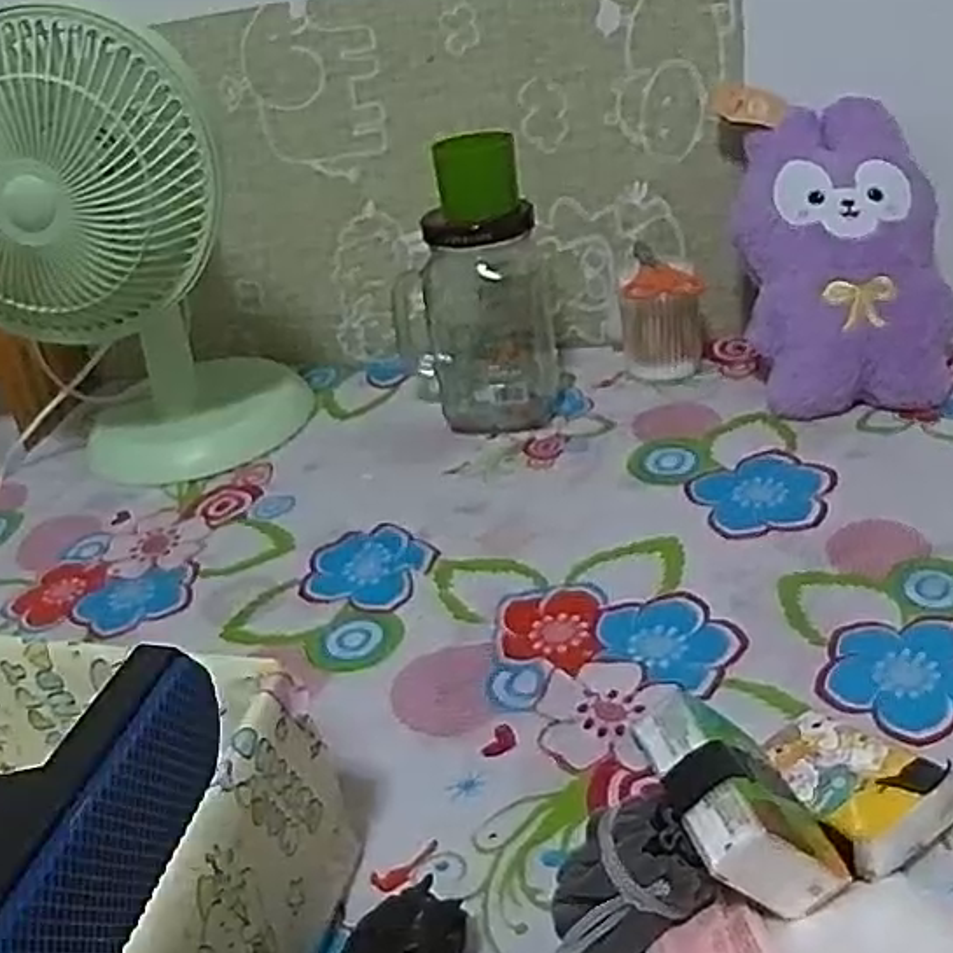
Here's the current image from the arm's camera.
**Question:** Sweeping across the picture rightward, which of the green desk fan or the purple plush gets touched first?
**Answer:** The green desk fan

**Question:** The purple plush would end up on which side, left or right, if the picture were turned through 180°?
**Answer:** Left

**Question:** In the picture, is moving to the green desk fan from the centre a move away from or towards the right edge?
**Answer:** Away from

